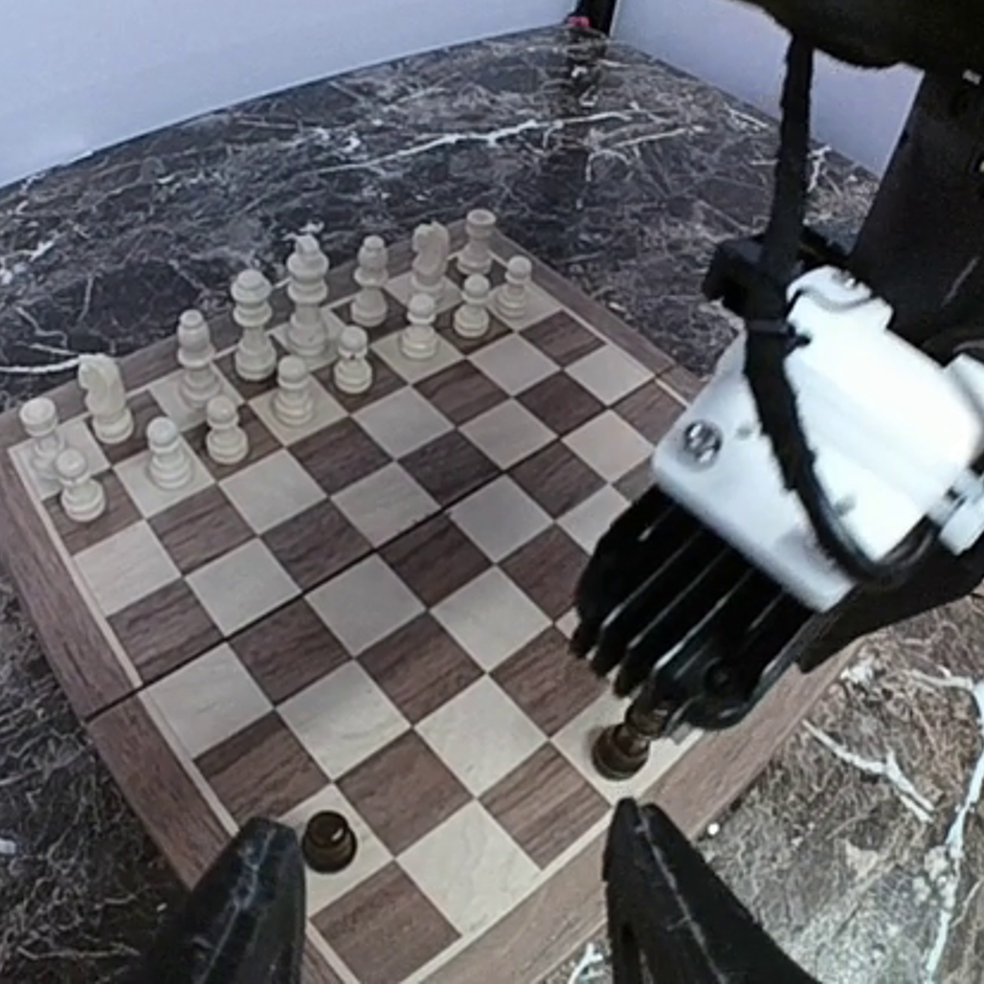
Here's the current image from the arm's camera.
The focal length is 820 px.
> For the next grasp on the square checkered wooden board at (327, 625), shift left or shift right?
left
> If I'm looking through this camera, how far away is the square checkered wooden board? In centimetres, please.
26.1
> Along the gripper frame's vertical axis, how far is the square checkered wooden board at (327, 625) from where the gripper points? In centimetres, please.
down by 8.2
